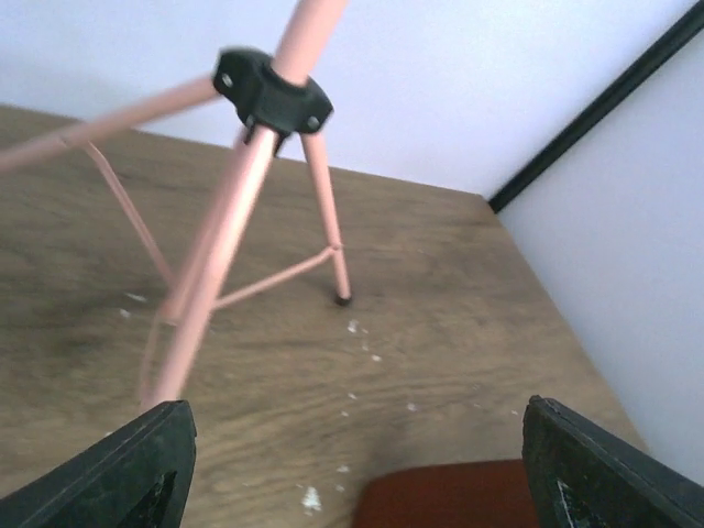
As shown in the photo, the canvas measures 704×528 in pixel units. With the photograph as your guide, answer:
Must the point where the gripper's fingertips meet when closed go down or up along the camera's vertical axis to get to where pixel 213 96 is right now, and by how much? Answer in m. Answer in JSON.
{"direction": "up", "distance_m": 0.126}

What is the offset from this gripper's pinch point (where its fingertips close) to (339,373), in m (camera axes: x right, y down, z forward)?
(-0.019, 0.078, 0.365)

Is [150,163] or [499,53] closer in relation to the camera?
[150,163]

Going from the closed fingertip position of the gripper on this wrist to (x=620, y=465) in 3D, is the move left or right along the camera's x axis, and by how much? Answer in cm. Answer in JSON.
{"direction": "right", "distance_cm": 3.8}

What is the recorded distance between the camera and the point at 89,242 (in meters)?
0.397

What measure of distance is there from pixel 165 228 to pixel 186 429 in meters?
0.404

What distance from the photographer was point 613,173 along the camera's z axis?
800 mm

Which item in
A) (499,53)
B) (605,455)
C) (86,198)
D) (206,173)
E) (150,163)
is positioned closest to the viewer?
(605,455)

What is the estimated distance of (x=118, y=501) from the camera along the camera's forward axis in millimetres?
66

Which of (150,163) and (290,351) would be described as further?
(150,163)

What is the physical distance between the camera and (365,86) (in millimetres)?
590

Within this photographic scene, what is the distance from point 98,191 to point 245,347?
0.720ft

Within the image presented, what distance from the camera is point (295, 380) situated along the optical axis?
42.6cm

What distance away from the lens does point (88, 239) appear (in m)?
0.398

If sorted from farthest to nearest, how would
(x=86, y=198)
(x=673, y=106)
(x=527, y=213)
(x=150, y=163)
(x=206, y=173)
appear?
(x=527, y=213) > (x=673, y=106) > (x=206, y=173) > (x=150, y=163) > (x=86, y=198)

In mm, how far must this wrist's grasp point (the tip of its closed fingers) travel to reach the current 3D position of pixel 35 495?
58

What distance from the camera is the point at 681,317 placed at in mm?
710

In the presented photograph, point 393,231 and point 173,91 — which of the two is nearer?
point 173,91

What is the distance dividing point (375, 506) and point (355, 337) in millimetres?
183

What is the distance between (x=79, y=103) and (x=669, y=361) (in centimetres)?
93.4

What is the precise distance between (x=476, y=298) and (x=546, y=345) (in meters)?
0.150

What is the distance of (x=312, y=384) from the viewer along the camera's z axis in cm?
43.4

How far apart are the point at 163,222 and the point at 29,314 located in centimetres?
15.6

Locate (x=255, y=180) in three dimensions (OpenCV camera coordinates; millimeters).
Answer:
(-49, -42, 209)

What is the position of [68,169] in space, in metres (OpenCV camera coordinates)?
(-0.291, -0.099, 0.431)

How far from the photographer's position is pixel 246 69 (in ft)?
0.680

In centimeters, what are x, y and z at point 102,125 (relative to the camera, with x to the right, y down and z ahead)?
(-16.2, -9.1, 27.3)
